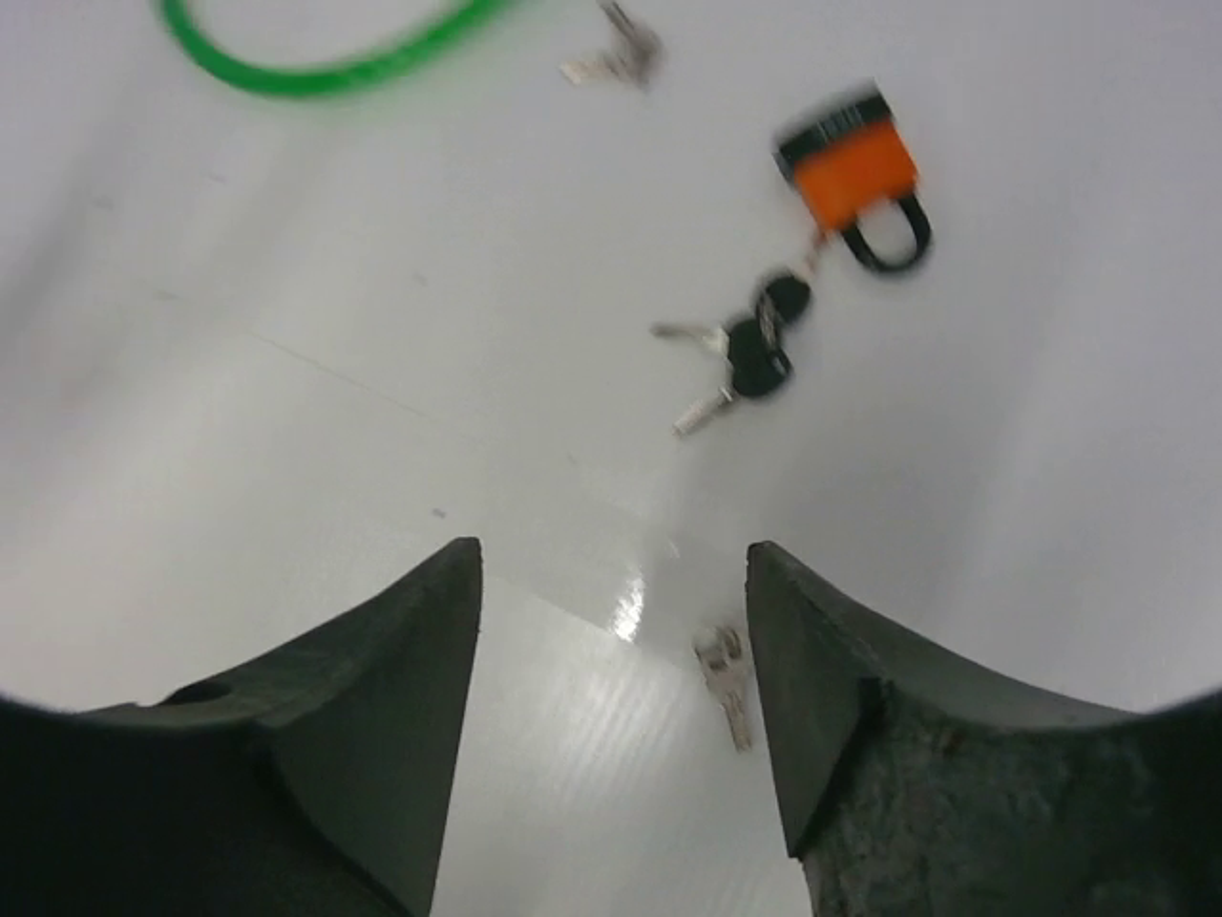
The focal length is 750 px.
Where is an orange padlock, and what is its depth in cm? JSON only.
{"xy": [846, 161], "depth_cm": 29.7}
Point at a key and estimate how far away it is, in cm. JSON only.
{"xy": [718, 650], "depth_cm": 30.1}
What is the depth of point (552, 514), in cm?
32.0
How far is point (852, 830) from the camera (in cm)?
8.3
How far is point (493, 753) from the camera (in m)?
0.31
